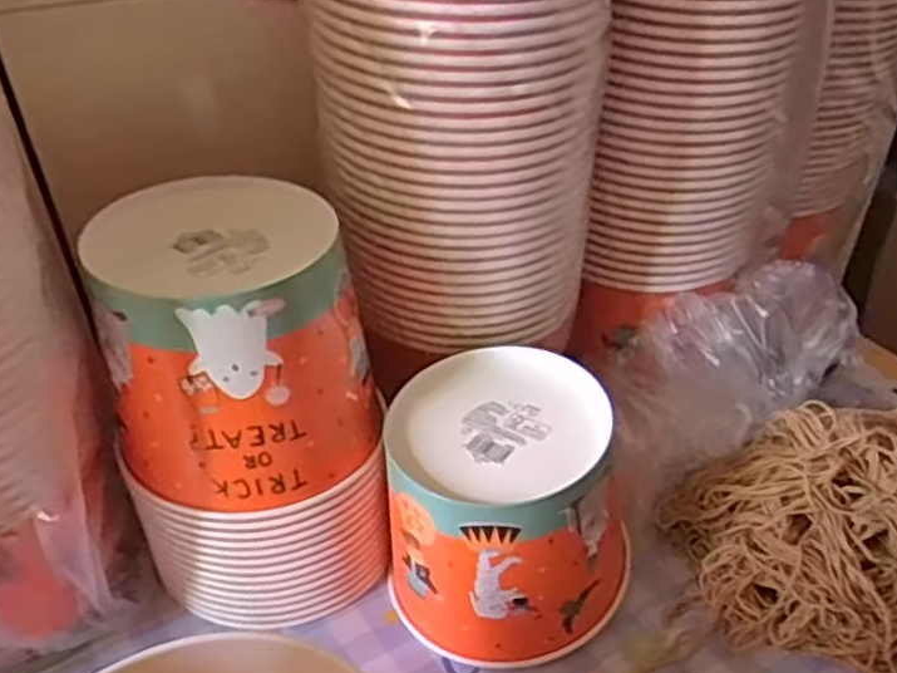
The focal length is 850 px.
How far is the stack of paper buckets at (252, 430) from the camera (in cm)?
51.0
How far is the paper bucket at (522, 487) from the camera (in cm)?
52.9
